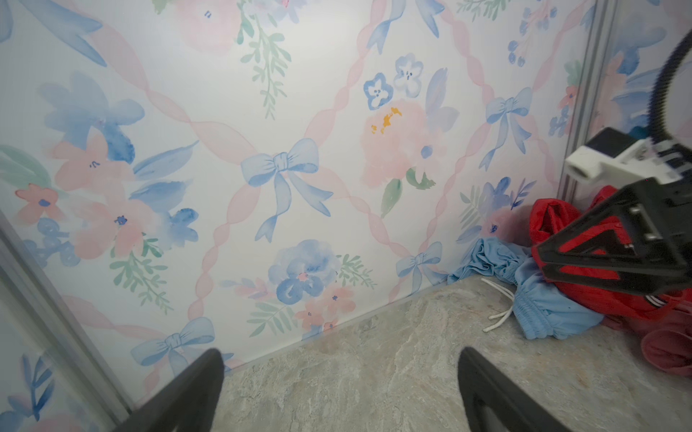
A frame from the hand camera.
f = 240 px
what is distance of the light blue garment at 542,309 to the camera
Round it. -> 47 cm
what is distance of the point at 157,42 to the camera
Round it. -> 34 cm
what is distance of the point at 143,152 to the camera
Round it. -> 37 cm
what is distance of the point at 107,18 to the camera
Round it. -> 32 cm
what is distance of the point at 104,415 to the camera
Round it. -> 44 cm
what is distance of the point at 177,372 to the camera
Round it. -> 49 cm
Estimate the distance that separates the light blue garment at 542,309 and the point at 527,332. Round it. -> 5 cm
